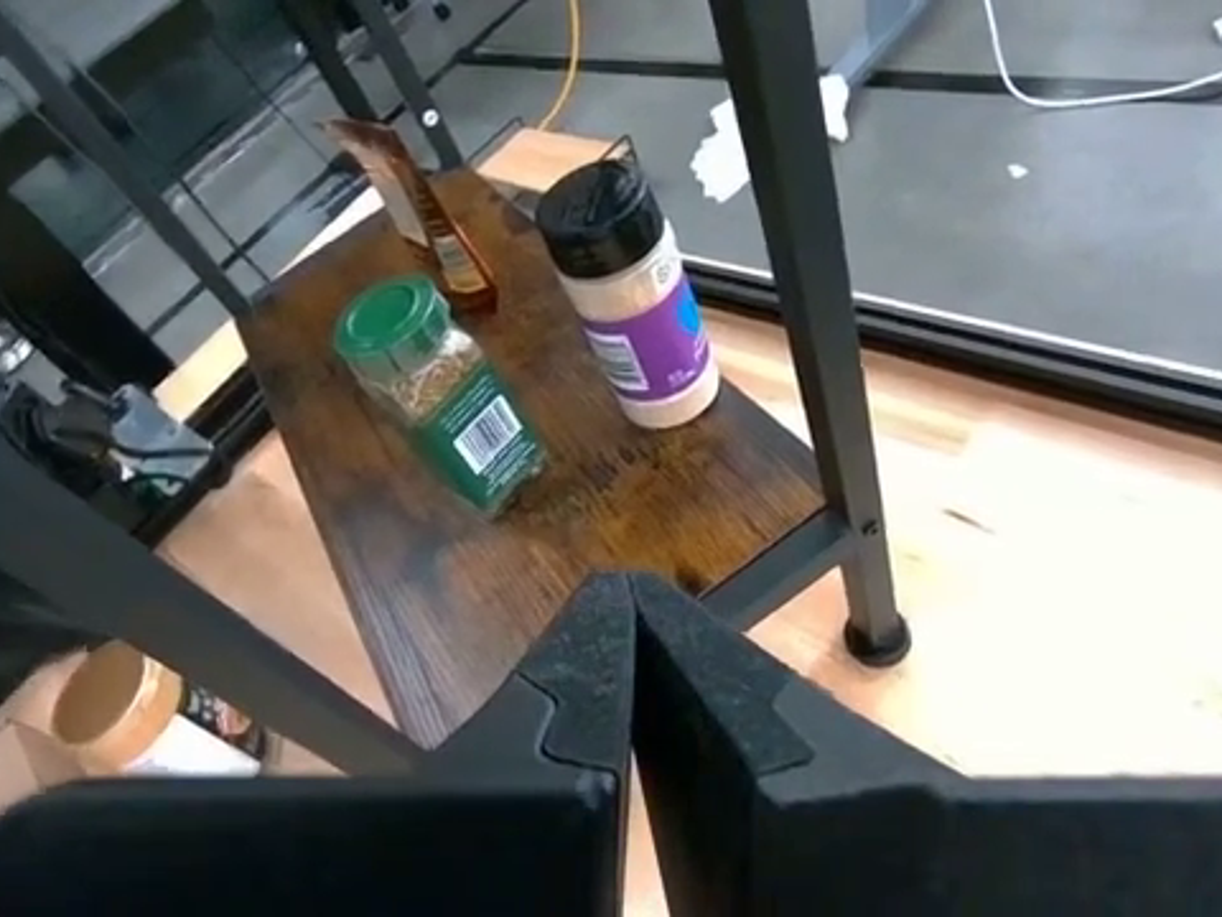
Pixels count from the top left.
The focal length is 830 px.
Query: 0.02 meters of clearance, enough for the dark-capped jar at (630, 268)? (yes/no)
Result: no
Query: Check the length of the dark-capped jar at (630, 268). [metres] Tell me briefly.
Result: Probably 0.118 meters.
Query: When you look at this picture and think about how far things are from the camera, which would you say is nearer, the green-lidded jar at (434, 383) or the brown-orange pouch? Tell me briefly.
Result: The green-lidded jar.
